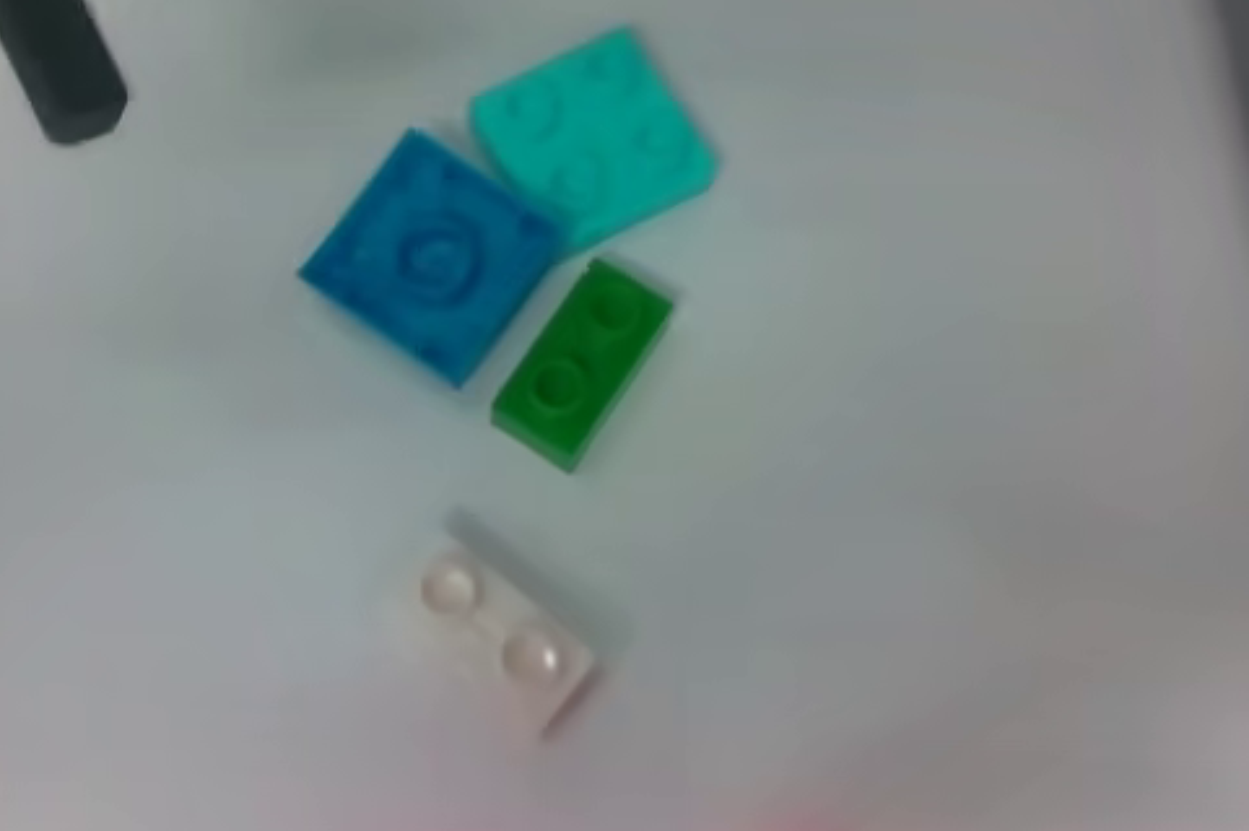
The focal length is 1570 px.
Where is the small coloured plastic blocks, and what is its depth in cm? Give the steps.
Position in the image: (494, 284)
Endpoints: (355, 197), (512, 313)
Size in pixels = sqrt((512 - 355)^2 + (313 - 197)^2) = 195 px
Actual size ≈ 3.2 cm
Distance = focal length * actual size / size in pixels = 1570 * 3.2 / 195 = 25.8 cm
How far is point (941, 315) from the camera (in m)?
0.258
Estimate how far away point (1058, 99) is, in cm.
27.1
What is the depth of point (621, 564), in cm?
24.6
